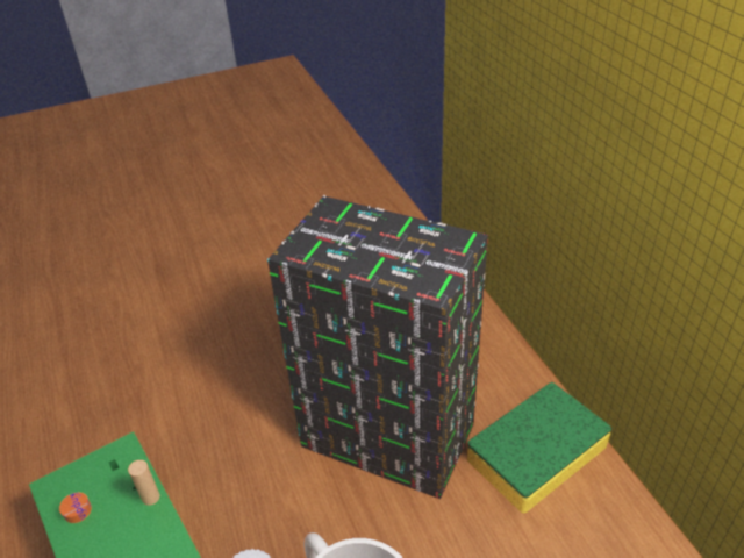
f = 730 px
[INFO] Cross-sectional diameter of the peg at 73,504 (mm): 22
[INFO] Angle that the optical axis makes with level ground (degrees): 41
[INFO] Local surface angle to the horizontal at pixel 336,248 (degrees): 0
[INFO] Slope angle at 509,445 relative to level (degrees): 0
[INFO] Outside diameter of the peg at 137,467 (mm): 14
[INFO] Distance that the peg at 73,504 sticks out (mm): 10
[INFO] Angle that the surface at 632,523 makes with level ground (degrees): 0
